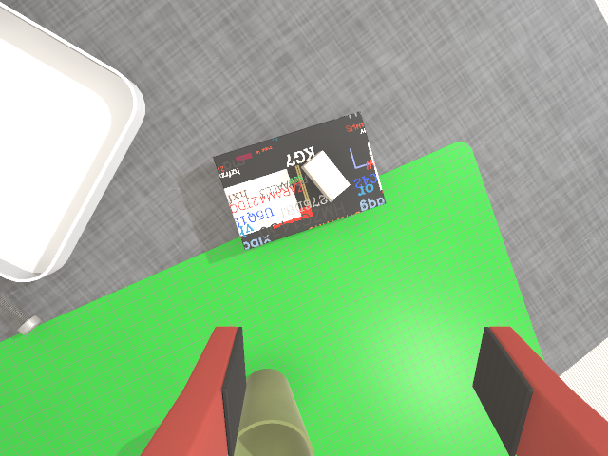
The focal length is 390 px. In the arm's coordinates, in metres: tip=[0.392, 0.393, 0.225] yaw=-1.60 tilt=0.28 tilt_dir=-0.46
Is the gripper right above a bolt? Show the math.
Bolt: pixel (19, 315)
Where the gripper would land: (282, 223)
Offset right in the image ≈ -0.255 m
Offset up in the image ≈ -0.088 m
Image right, in the arm's axes = (cos(yaw), sin(yaw)) = (cos(-1.60), sin(-1.60)) = (-0.029, -1.000)
Image up, in the arm's axes = (-sin(yaw), cos(yaw)) = (1.000, -0.029)
Move = offset right × image right + offset up × image up = -0.255 × (-0.029, -1.000) + (-0.088) × (1.000, -0.029) = (-0.081, 0.258) m
New position = tip + move = (0.392, 0.393) + (-0.081, 0.258) = (0.311, 0.651) m
Length of the move = √((-0.081)² + 0.258²) = 0.270 m
Lined up (within 0.02 m)? 0.270 ≥ 0.02, so no
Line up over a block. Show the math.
Block: pixel (325, 176)
Where the gripper would land: (282, 223)
Offset right in the image ≈ 0.037 m
Offset up in the image ≈ 0.045 m
Image right, in the arm's axes = (cos(yaw), sin(yaw)) = (cos(-1.60), sin(-1.60)) = (-0.029, -1.000)
Image up, in the arm's axes = (-sin(yaw), cos(yaw)) = (1.000, -0.029)
Move = offset right × image right + offset up × image up = 0.037 × (-0.029, -1.000) + 0.045 × (1.000, -0.029) = (0.044, -0.038) m
New position = tip + move = (0.392, 0.393) + (0.044, -0.038) = (0.436, 0.355) m
Length of the move = √(0.044² + (-0.038)²) = 0.058 m
Already lined up (within 0.02 m)? 0.058 ≥ 0.02, so no
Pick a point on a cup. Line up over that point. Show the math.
Cup: pixel (271, 408)
Where the gripper would land: (282, 223)
Offset right in the image ≈ -0.014 m
Offset up in the image ≈ -0.154 m
Image right, in the arm's axes = (cos(yaw), sin(yaw)) = (cos(-1.60), sin(-1.60)) = (-0.029, -1.000)
Image up, in the arm's axes = (-sin(yaw), cos(yaw)) = (1.000, -0.029)
Move = offset right × image right + offset up × image up = -0.014 × (-0.029, -1.000) + (-0.154) × (1.000, -0.029) = (-0.154, 0.018) m
New position = tip + move = (0.392, 0.393) + (-0.154, 0.018) = (0.238, 0.411) m
Length of the move = √((-0.154)² + 0.018²) = 0.155 m
Already lined up (within 0.02 m)? 0.155 ≥ 0.02, so no
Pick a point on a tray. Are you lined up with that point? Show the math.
Tray: pixel (55, 142)
Where the gripper would land: (282, 223)
Offset right in the image ≈ -0.214 m
Offset up in the image ≈ 0.078 m
Image right, in the arm's axes = (cos(yaw), sin(yaw)) = (cos(-1.60), sin(-1.60)) = (-0.029, -1.000)
Image up, in the arm's axes = (-sin(yaw), cos(yaw)) = (1.000, -0.029)
Move = offset right × image right + offset up × image up = -0.214 × (-0.029, -1.000) + 0.078 × (1.000, -0.029) = (0.084, 0.212) m
New position = tip + move = (0.392, 0.393) + (0.084, 0.212) = (0.476, 0.605) m
Length of the move = √(0.084² + 0.212²) = 0.228 m
Lined up (within 0.02 m)? 0.228 ≥ 0.02, so no
